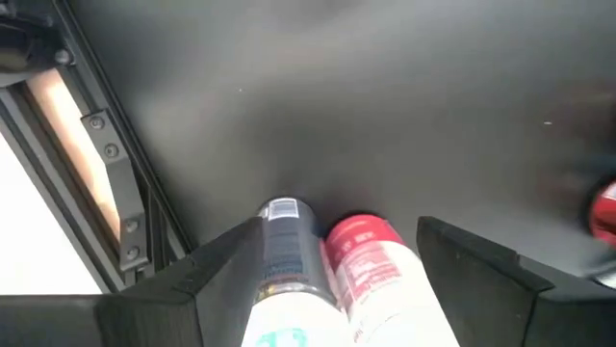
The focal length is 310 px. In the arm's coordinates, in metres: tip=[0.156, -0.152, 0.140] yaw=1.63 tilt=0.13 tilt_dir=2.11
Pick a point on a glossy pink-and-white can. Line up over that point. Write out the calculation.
Glossy pink-and-white can: at (371, 265)
Where the gripper would land: (303, 147)
Offset right in the image ≈ 0.034 m
Offset up in the image ≈ -0.057 m
Image right, in the arm's axes = (cos(yaw), sin(yaw)) = (cos(1.63), sin(1.63)) = (-0.059, 0.998)
Image up, in the arm's axes = (-sin(yaw), cos(yaw)) = (-0.998, -0.059)
Move = offset right × image right + offset up × image up = 0.034 × (-0.059, 0.998) + (-0.057) × (-0.998, -0.059) = (0.055, 0.037) m
Target = tip + move = (0.156, -0.152) + (0.055, 0.037) = (0.211, -0.115) m
Length of the move = √(0.055² + 0.037²) = 0.066 m
Lined up to begin with (within 0.02 m)? 0.066 ≥ 0.02, so no
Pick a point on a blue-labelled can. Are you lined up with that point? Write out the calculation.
Blue-labelled can: at (284, 253)
Where the gripper would land: (303, 147)
Offset right in the image ≈ -0.018 m
Offset up in the image ≈ -0.040 m
Image right, in the arm's axes = (cos(yaw), sin(yaw)) = (cos(1.63), sin(1.63)) = (-0.059, 0.998)
Image up, in the arm's axes = (-sin(yaw), cos(yaw)) = (-0.998, -0.059)
Move = offset right × image right + offset up × image up = -0.018 × (-0.059, 0.998) + (-0.040) × (-0.998, -0.059) = (0.041, -0.016) m
Target = tip + move = (0.156, -0.152) + (0.041, -0.016) = (0.197, -0.168) m
Length of the move = √(0.041² + (-0.016)²) = 0.044 m
Lined up (within 0.02 m)? 0.044 ≥ 0.02, so no
